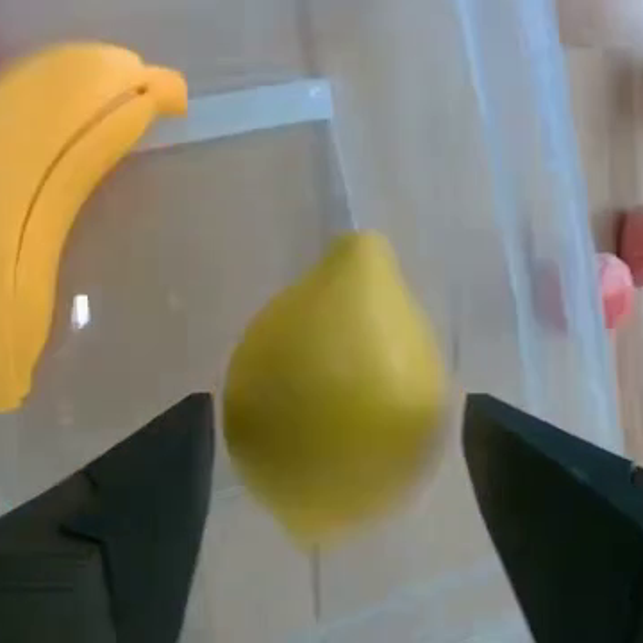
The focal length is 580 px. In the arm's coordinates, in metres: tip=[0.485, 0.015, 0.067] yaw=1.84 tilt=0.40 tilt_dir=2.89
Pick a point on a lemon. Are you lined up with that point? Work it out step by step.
Lemon: at (334, 402)
Spot straight below the gripper: (356, 422)
Gap right in the picture ≈ -0.004 m
Gap up in the picture ≈ 0.004 m
Picture right, in the arm's axes = (cos(yaw), sin(yaw)) = (cos(1.84), sin(1.84)) = (-0.266, 0.964)
Picture up, in the arm's axes = (-sin(yaw), cos(yaw)) = (-0.964, -0.266)
Move = gap right · picture right + gap up · picture up = -0.004 · (-0.266, 0.964) + 0.004 · (-0.964, -0.266) = (-0.003, -0.005) m
Goal = tip + move = (0.485, 0.015) + (-0.003, -0.005) = (0.482, 0.010) m
Length of the move = √((-0.003)² + (-0.005)²) = 0.006 m
Lined up (within 0.02 m)? 0.006 < 0.02, so yes
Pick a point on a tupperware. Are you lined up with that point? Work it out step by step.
Tupperware: at (515, 233)
Spot straight below the gripper: (356, 422)
Gap right in the picture ≈ 0.080 m
Gap up in the picture ≈ 0.048 m
Picture right, in the arm's axes = (cos(yaw), sin(yaw)) = (cos(1.84), sin(1.84)) = (-0.266, 0.964)
Picture up, in the arm's axes = (-sin(yaw), cos(yaw)) = (-0.964, -0.266)
Move = gap right · picture right + gap up · picture up = 0.080 · (-0.266, 0.964) + 0.048 · (-0.964, -0.266) = (-0.068, 0.064) m
Goal = tip + move = (0.485, 0.015) + (-0.068, 0.064) = (0.417, 0.079) m
Length of the move = √((-0.068)² + 0.064²) = 0.093 m
Lined up (within 0.02 m)? 0.093 ≥ 0.02, so no
